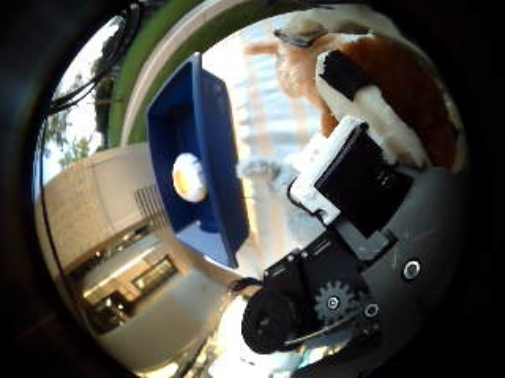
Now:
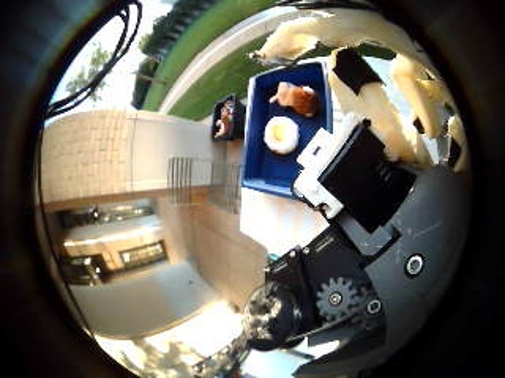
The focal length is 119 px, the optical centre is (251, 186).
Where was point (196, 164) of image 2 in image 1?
hidden
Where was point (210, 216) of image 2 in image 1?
hidden
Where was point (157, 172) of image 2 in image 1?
[130, 207]
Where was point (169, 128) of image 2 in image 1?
[126, 159]
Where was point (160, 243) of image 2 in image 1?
[166, 258]
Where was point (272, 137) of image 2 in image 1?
[179, 189]
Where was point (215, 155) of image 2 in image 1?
hidden
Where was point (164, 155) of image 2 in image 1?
[131, 187]
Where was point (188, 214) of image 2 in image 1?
hidden
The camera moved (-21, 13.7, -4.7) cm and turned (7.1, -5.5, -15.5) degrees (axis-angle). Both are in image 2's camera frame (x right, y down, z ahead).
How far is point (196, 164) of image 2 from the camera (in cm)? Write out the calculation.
In image 1: hidden, so can't triangulate
Depth ≈ 135.8 cm
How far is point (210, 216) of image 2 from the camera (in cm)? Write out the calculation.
In image 1: hidden, so can't triangulate
Depth ≈ 205.8 cm
